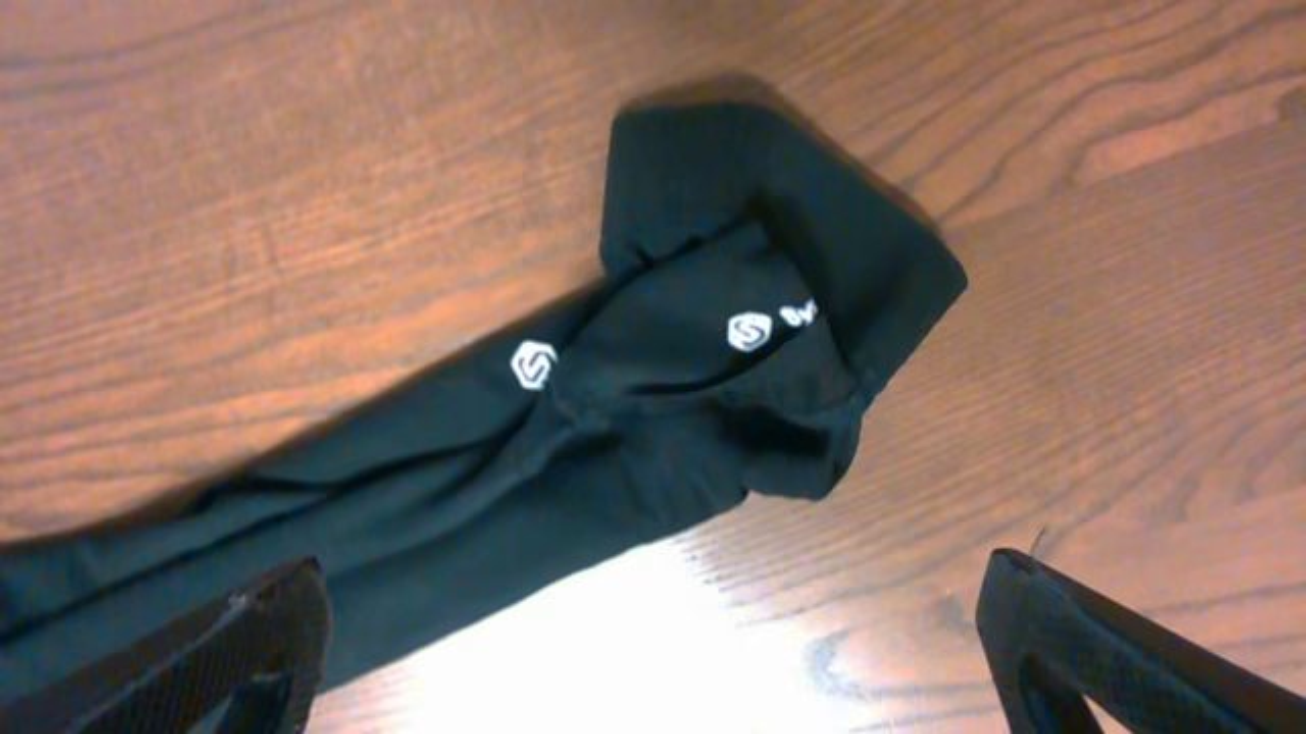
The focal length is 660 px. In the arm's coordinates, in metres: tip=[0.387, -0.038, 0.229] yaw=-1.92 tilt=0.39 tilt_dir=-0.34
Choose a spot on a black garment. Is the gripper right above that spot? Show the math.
Black garment: pixel (486, 482)
Spot straight below the gripper: (649, 422)
Gap right in the image ≈ -0.078 m
Gap up in the image ≈ -0.029 m
Image right, in the arm's axes = (cos(yaw), sin(yaw)) = (cos(-1.92), sin(-1.92)) = (-0.342, -0.940)
Image up, in the arm's axes = (-sin(yaw), cos(yaw)) = (0.940, -0.342)
Move = gap right * image right + gap up * image up = -0.078 * (-0.342, -0.940) + (-0.029) * (0.940, -0.342) = (-0.001, 0.083) m
Goal = tip + move = (0.387, -0.038) + (-0.001, 0.083) = (0.386, 0.045) m
Length of the move = sqrt((-0.001)^2 + 0.083^2) = 0.083 m
Lined up (within 0.02 m)? 0.083 >= 0.02, so no
